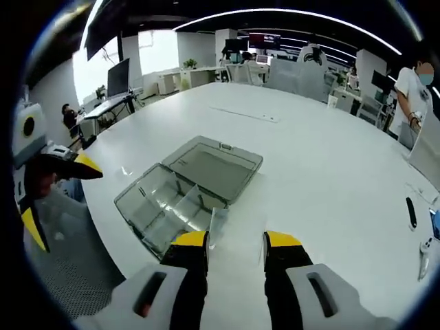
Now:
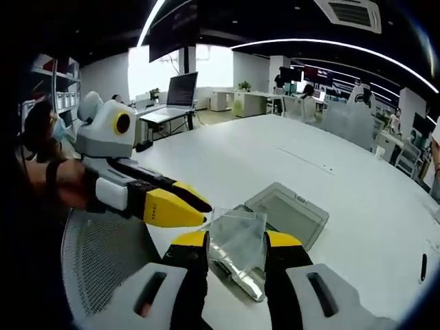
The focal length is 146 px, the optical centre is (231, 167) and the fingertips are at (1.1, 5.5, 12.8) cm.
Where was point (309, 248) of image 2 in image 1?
[237, 197]
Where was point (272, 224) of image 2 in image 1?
[190, 177]
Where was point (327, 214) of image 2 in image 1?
[260, 157]
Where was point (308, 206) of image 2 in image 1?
[235, 152]
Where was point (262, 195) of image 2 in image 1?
[183, 151]
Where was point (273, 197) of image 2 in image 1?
[198, 152]
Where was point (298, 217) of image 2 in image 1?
[227, 167]
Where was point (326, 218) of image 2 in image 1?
[260, 162]
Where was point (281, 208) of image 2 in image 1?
[206, 161]
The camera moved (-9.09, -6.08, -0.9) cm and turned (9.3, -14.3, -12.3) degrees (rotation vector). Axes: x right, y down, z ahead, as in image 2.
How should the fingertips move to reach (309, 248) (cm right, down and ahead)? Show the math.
Match in image 1: (237, 197)
Lens distortion: too large to triangulate
Estimated depth ≈ 19.9 cm
Right of the camera ≈ 13.7 cm
Down from the camera ≈ 14.1 cm
Offset = (right, down, depth) - fingertips = (13.7, 14.1, 19.9) - (1.1, 5.5, 12.8) = (12.6, 8.6, 7.1) cm
Would the fingertips close on that exact spot? no
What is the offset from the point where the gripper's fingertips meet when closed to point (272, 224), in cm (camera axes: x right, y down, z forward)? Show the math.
Match in image 1: (190, 177)
Lens distortion: too large to triangulate
Estimated depth ≈ 25.6 cm
Right of the camera ≈ 7.9 cm
Down from the camera ≈ 10.8 cm
Offset = (right, down, depth) - fingertips = (7.9, 10.8, 25.6) - (1.1, 5.5, 12.8) = (6.8, 5.3, 12.8) cm
Would the fingertips close on that exact spot? no
